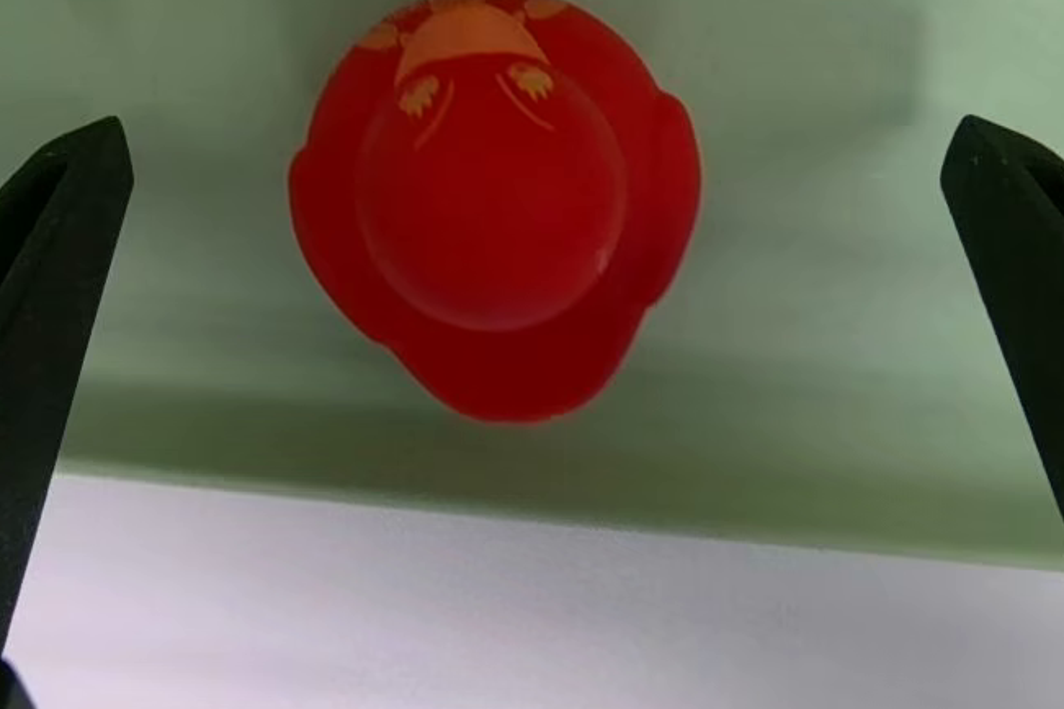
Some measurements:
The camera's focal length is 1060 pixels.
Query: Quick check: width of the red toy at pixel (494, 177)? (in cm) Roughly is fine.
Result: Probably around 4 centimetres.
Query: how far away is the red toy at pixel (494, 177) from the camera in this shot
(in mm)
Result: I'd say 94 millimetres.
